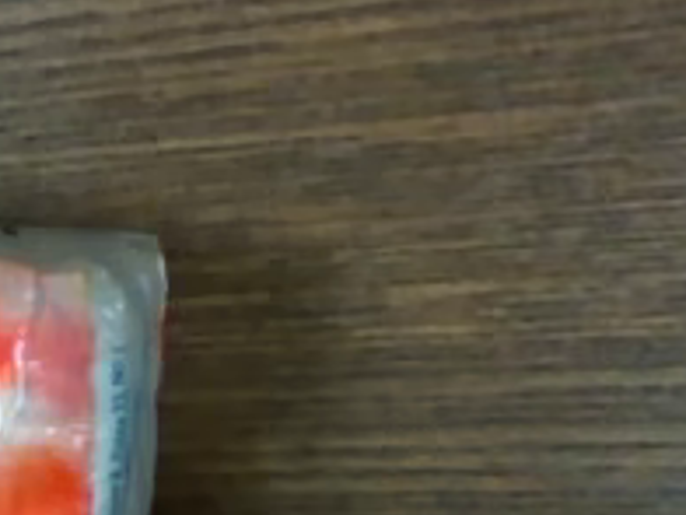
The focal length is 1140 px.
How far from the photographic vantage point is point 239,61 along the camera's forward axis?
4.03 inches

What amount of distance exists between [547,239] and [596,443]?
19 millimetres

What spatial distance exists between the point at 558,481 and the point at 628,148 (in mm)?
29

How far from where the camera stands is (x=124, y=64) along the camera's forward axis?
4.02 inches

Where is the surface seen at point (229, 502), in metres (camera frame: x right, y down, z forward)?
(-0.011, 0.023, 0.108)

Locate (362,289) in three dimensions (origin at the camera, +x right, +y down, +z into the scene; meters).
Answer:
(0.001, 0.003, 0.105)

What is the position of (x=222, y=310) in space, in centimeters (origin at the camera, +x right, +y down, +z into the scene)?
(-1.1, 0.5, 10.5)

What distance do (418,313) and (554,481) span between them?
1.9 cm

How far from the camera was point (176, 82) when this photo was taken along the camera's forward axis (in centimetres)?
10.2

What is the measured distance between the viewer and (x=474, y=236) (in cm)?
10.5

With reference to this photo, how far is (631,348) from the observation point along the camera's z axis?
0.107 meters

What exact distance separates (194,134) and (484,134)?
0.081 ft

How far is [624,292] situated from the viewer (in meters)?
0.106

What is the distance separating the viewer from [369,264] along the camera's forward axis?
105 millimetres

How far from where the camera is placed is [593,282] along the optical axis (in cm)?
10.6

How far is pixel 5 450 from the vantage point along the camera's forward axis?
7.9cm

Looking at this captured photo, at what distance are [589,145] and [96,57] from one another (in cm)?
4.3
